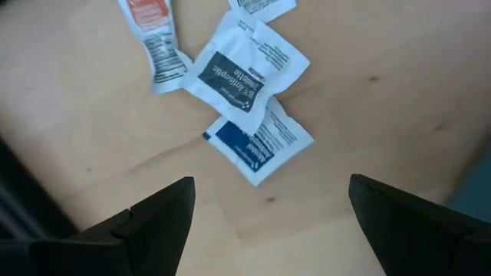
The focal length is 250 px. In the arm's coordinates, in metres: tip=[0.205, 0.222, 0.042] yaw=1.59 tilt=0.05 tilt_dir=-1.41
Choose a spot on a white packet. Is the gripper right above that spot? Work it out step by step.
White packet: at (258, 152)
Where the gripper would land: (267, 144)
Error right in the image: about -0.006 m
Error up in the image: about -0.006 m
Image right, in the arm's axes = (cos(yaw), sin(yaw)) = (cos(1.59), sin(1.59)) = (-0.019, 1.000)
Image up, in the arm's axes = (-sin(yaw), cos(yaw)) = (-1.000, -0.019)
Move = error right * image right + error up * image up = -0.006 * (-0.019, 1.000) + (-0.006) * (-1.000, -0.019) = (0.006, -0.006) m
Goal = tip + move = (0.205, 0.222) + (0.006, -0.006) = (0.211, 0.216) m
Length of the move = sqrt(0.006^2 + (-0.006)^2) = 0.008 m
Lined up (within 0.02 m)? 0.008 < 0.02, so yes
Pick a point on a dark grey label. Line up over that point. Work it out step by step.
Dark grey label: at (224, 76)
Where the gripper would land: (267, 144)
Error right in the image: about -0.025 m
Error up in the image: about 0.040 m
Image right, in the arm's axes = (cos(yaw), sin(yaw)) = (cos(1.59), sin(1.59)) = (-0.019, 1.000)
Image up, in the arm's axes = (-sin(yaw), cos(yaw)) = (-1.000, -0.019)
Move = error right * image right + error up * image up = -0.025 * (-0.019, 1.000) + 0.040 * (-1.000, -0.019) = (-0.040, -0.026) m
Goal = tip + move = (0.205, 0.222) + (-0.040, -0.026) = (0.165, 0.196) m
Length of the move = sqrt((-0.040)^2 + (-0.026)^2) = 0.048 m
Already lined up (within 0.02 m)? 0.048 >= 0.02, so no
